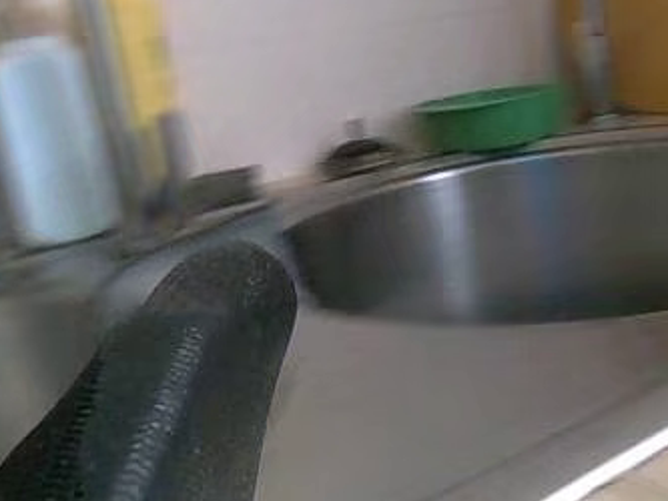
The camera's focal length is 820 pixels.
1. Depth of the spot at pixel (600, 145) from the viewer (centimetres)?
65.6 cm
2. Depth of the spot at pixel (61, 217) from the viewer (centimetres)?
56.3 cm
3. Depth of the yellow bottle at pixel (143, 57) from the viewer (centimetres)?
58.4 cm
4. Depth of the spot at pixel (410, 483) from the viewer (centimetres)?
20.5 cm
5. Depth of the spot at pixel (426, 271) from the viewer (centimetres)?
63.6 cm
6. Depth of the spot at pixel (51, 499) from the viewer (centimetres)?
6.4 cm
